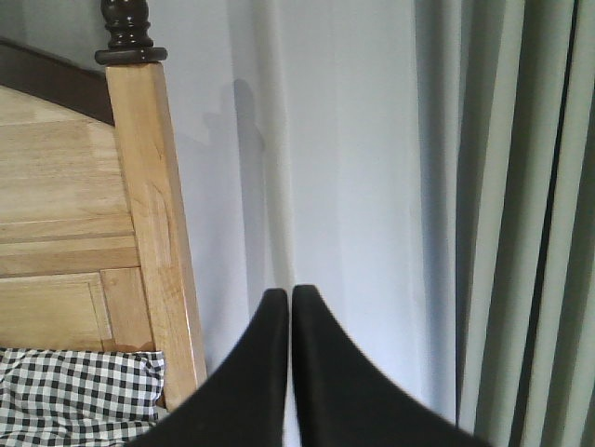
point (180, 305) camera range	28.4 inches.
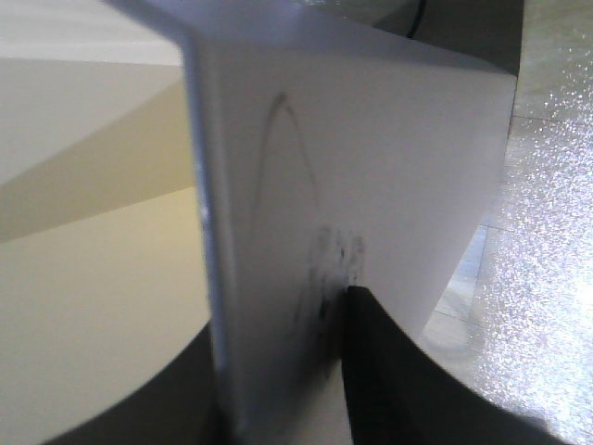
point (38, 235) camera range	14.6 inches.
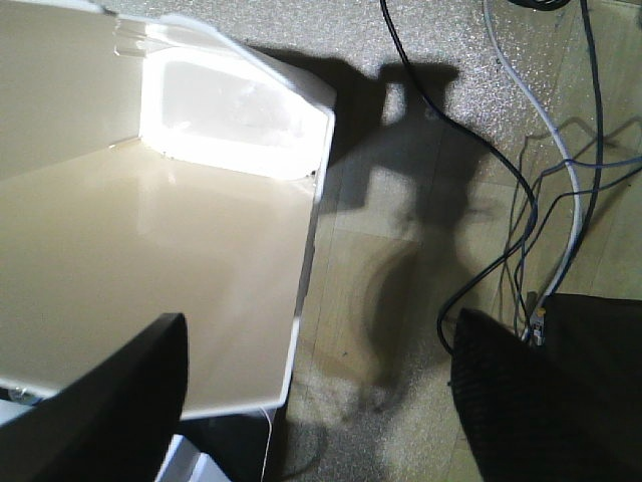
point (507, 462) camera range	3.7 inches.
